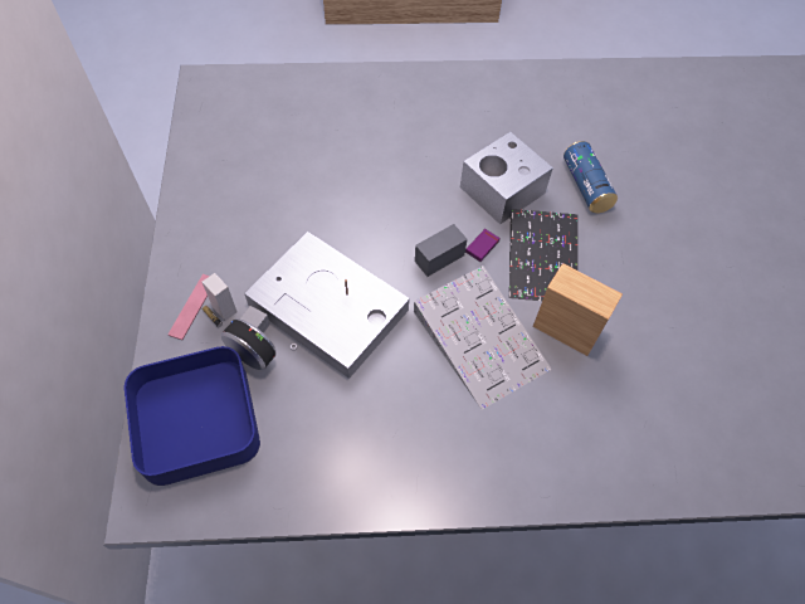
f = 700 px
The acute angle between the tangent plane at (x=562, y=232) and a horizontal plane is 9°.
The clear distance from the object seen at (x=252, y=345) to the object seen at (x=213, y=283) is 3.7 centimetres.
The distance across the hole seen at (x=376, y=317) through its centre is 3.0 centimetres.
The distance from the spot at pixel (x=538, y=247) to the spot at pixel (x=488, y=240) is 8.7 centimetres.
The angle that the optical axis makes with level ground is 60°.
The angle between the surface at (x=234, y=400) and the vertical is 90°.
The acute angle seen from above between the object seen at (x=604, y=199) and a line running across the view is 75°.
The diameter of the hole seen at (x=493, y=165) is 5.0 centimetres.
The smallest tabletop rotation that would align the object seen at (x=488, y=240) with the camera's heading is 37°.
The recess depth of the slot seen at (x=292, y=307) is 0.4 centimetres.
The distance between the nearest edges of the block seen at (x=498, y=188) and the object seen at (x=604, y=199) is 5.4 centimetres.
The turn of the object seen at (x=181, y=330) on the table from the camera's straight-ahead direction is 17°.
